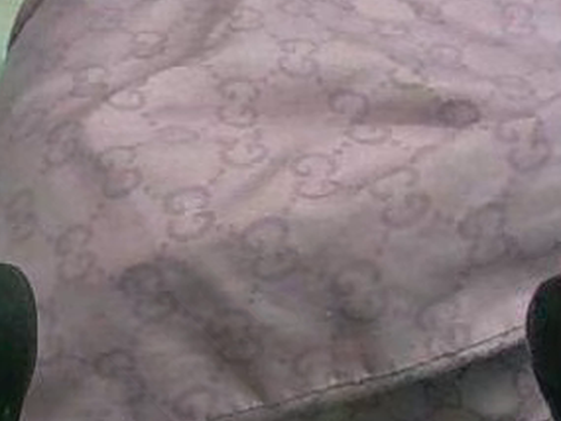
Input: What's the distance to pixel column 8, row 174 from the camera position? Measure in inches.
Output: I'd estimate 9.2 in.
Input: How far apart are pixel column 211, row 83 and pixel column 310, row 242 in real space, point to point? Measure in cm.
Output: It comes to 7.0 cm.
